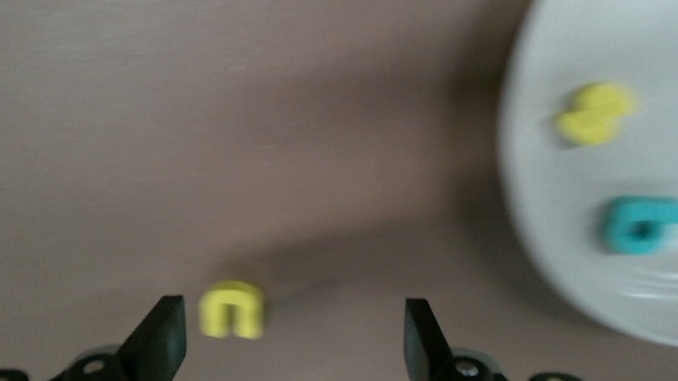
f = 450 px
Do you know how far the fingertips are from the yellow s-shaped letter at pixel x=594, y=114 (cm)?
14 cm.
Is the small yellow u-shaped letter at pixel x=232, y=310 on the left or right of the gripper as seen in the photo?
Left.
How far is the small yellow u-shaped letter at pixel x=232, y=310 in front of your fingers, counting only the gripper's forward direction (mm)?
38 mm.
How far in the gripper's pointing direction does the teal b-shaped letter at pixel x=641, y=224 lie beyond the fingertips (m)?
0.03 m.
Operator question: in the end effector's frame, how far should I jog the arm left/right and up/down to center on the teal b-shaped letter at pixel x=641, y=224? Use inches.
Right by 6 in, up by 1 in.
